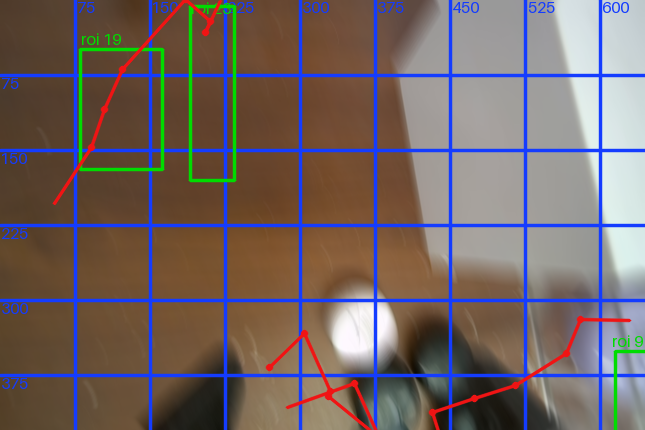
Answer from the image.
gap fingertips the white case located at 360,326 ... 5 in
